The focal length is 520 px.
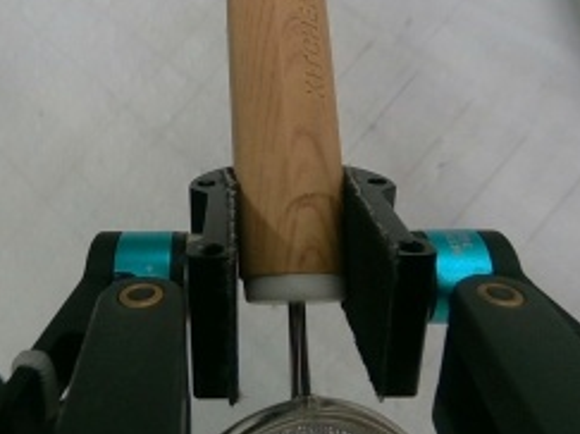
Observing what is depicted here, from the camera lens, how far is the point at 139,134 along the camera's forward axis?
0.189 m

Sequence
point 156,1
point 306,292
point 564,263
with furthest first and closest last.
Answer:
1. point 156,1
2. point 564,263
3. point 306,292

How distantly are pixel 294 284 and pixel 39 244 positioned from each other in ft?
0.439

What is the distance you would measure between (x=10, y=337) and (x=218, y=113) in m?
0.111

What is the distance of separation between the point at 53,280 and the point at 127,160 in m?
0.051

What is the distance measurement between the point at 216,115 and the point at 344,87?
0.152ft

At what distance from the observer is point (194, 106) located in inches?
7.38

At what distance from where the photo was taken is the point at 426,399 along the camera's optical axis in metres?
0.148

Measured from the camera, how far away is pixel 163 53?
0.194 m

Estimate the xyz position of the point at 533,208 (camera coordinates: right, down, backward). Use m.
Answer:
(0.071, -0.003, -0.161)

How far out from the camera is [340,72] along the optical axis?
181 millimetres

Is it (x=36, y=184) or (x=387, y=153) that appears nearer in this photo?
(x=387, y=153)

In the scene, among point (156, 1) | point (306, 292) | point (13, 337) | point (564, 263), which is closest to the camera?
point (306, 292)

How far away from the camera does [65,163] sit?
0.628 ft

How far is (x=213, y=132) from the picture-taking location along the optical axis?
0.184 m

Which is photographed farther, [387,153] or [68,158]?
[68,158]

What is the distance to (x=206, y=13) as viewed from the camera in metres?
0.195

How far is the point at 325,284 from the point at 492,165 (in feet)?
0.318

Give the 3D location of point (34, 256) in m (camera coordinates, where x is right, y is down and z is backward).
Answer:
(-0.095, 0.015, -0.185)

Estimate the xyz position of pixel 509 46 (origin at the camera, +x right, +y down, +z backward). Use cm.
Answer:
(7.0, -5.5, -17.3)

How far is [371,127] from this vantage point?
175 mm

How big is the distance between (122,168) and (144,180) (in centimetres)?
1.0

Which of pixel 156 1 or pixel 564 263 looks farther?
pixel 156 1
